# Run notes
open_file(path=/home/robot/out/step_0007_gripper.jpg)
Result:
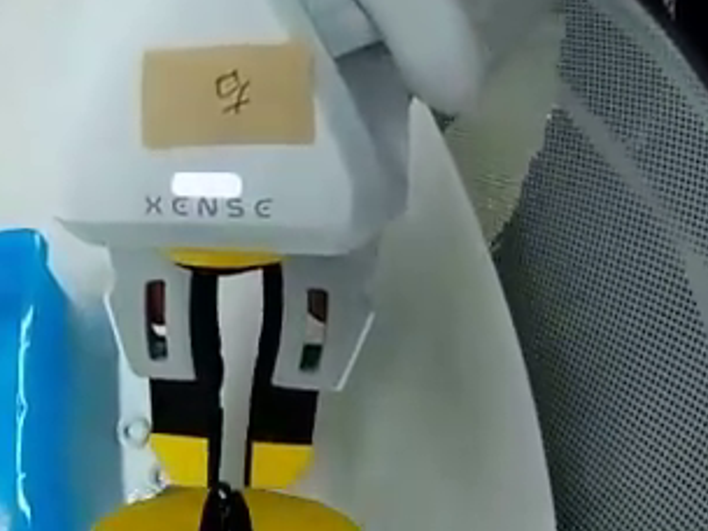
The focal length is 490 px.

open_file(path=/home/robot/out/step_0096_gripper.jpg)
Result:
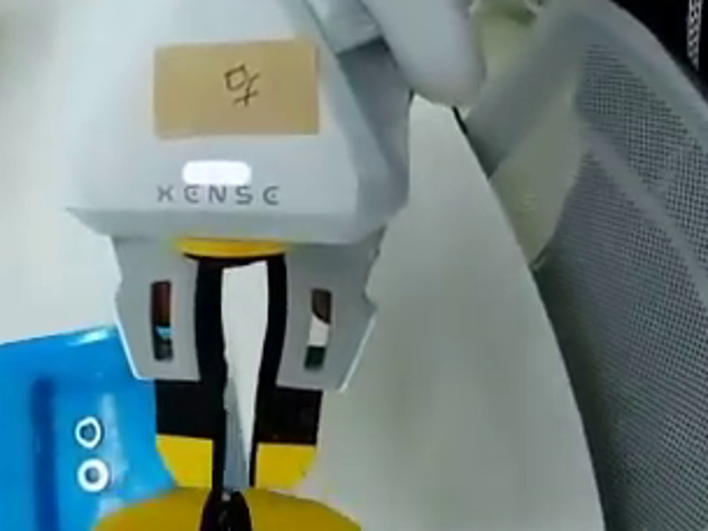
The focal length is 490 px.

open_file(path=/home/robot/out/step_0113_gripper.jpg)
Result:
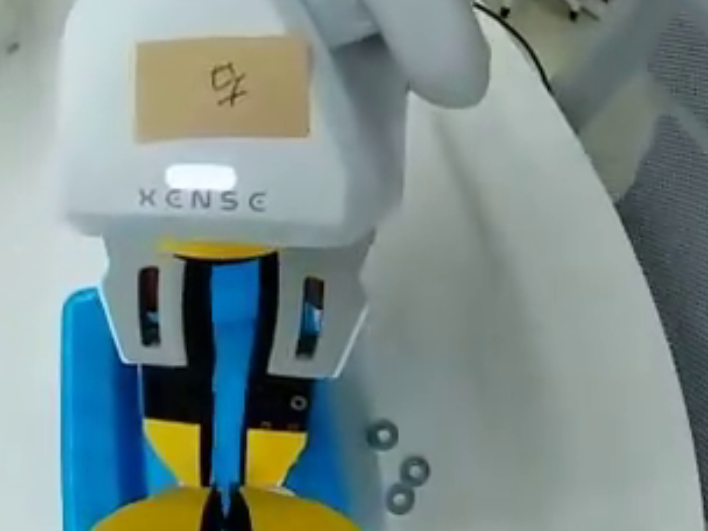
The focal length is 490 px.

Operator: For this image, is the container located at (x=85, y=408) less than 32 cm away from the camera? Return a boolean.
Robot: True
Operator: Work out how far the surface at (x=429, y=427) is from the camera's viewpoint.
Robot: 25 cm
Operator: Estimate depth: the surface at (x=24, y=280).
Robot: 27 cm
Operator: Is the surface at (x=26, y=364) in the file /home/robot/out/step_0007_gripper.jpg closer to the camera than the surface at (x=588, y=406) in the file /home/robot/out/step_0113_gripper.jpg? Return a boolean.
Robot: True
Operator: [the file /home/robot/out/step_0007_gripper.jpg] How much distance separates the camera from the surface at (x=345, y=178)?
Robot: 7 cm
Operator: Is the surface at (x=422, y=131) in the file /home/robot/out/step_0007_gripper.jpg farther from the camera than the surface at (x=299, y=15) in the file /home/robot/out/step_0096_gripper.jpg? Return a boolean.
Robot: True
